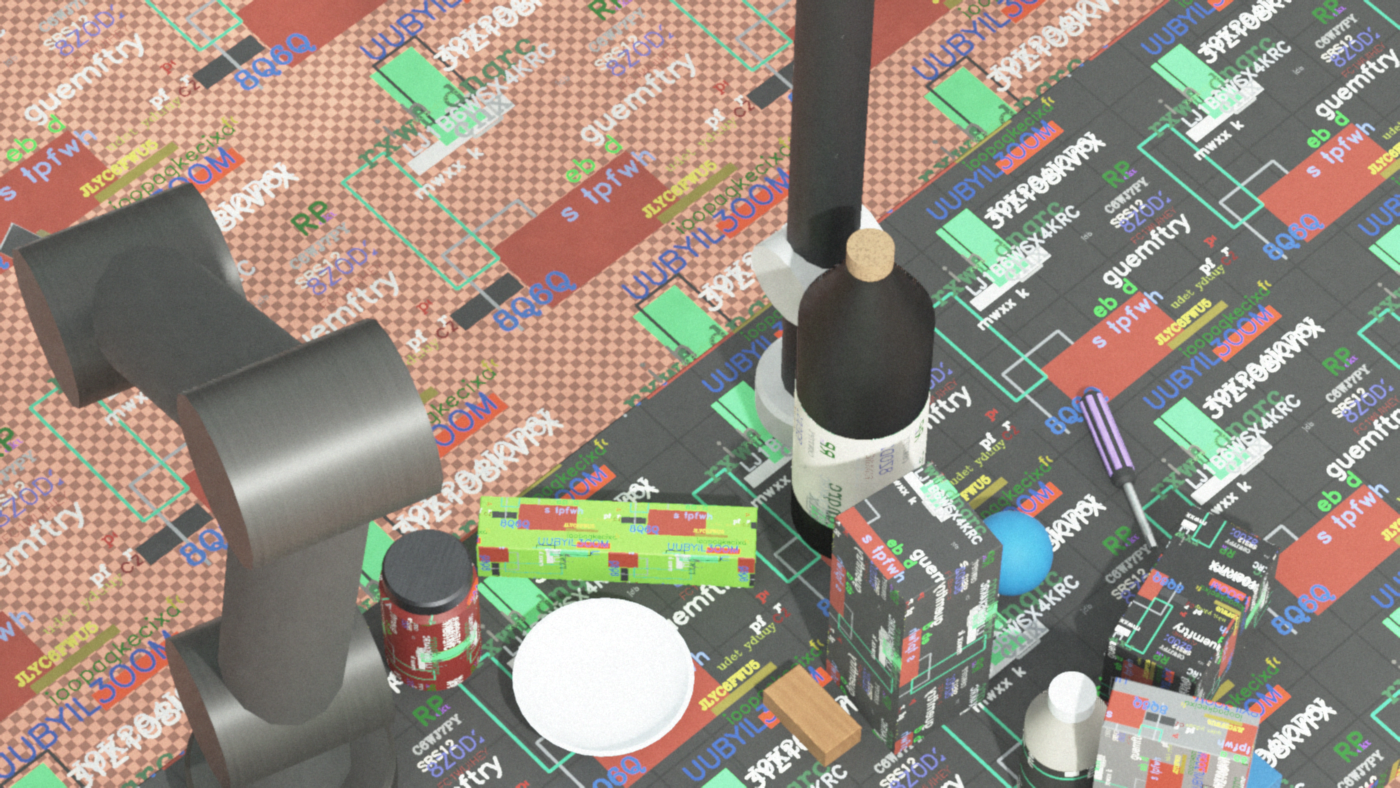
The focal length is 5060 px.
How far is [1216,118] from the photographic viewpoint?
3.606 meters

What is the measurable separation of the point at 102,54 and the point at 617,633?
1579mm

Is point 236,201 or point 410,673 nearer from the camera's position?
point 410,673

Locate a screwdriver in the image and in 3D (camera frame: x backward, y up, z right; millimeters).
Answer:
(1114, 455), at (-3431, -42, 281)

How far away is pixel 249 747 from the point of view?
3145 mm

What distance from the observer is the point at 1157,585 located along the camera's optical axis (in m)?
3.306

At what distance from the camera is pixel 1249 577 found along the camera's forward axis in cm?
331.0

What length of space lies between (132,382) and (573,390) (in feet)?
5.298

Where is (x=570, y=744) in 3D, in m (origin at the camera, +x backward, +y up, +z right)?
(-3.308, -0.229, -0.085)

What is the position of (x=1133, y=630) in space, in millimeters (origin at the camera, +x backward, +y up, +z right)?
(-3288, -154, 282)

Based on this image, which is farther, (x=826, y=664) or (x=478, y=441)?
(x=478, y=441)

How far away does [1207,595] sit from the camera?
10.835 ft

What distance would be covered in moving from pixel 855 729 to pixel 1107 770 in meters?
0.212

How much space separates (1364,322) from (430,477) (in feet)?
3.194

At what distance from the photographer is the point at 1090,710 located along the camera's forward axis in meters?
3.198

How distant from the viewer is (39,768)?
4.360 meters

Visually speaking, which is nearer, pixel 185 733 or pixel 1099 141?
pixel 1099 141

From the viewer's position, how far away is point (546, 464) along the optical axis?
4531 millimetres

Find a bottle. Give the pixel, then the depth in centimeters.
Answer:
(858, 384), 321.8 centimeters
